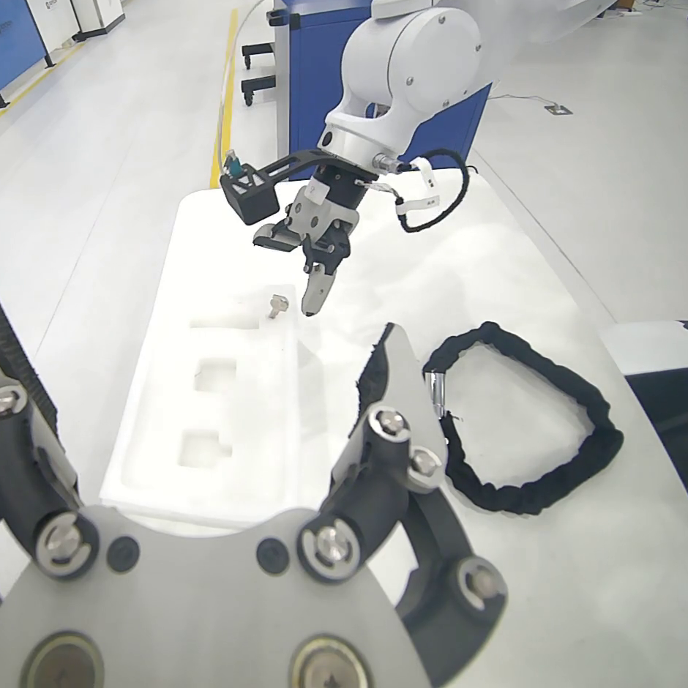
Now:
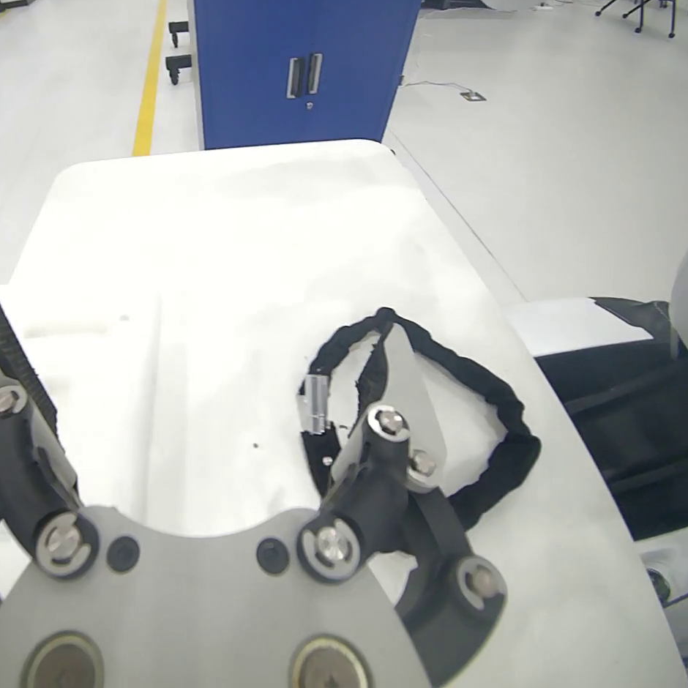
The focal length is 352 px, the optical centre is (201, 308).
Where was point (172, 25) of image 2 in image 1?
[245, 49]
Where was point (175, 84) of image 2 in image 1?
[249, 105]
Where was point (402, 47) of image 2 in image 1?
hidden
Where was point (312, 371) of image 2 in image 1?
[428, 371]
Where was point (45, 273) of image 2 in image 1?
[187, 284]
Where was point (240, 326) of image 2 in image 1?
[359, 333]
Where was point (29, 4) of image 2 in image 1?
[108, 32]
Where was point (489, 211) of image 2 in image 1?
[578, 230]
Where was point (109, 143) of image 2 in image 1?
[189, 163]
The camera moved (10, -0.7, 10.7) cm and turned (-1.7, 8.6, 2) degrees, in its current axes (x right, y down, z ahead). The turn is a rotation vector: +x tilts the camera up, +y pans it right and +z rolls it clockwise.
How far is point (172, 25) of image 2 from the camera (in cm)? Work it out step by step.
Match in image 1: (245, 49)
Lens distortion: too large to triangulate
Estimated depth ≈ 282.1 cm
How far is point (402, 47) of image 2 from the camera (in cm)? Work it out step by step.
Match in image 1: hidden, so can't triangulate
Estimated depth ≈ 97.0 cm
